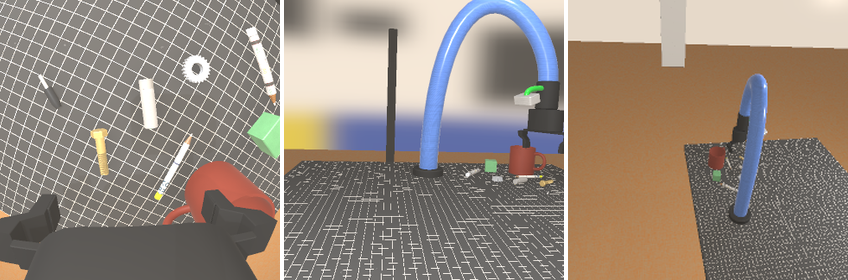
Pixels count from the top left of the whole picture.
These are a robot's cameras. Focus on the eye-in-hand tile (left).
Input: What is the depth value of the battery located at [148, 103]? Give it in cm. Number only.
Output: 20.4
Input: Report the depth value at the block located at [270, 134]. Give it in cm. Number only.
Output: 19.9
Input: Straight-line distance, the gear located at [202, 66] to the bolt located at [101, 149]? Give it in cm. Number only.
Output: 13.7
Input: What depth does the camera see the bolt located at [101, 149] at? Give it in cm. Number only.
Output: 21.6
